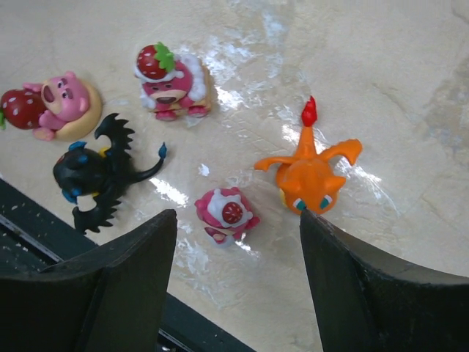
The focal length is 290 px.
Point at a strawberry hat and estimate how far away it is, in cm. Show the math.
Pixel: (155, 65)
Edges: (152, 45), (160, 81)
Size in the image = sqrt((160 - 152)^2 + (81 - 45)^2) = 37 px
True size: about 2.2 cm
Depth = focal length * true size / size in the image = 290 * 2.2 / 37 = 17.2 cm
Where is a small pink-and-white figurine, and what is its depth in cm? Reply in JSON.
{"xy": [223, 208], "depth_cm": 18.0}
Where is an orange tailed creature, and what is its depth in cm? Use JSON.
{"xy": [306, 181], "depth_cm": 17.4}
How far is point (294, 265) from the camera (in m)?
0.23
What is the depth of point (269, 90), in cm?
23.8
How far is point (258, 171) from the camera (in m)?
0.24
